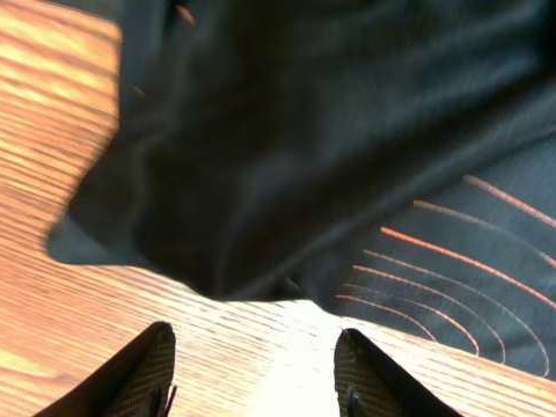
- Should the end effector go left or right so it's aligned with the fabric located at (x=363, y=158)?
= right
- in my own camera frame should I move up or down so I'm pointing straight at the fabric located at (x=363, y=158)
= up
- What depth does the camera see the fabric located at (x=363, y=158) at? (Unit: centimeters)
= 10.8
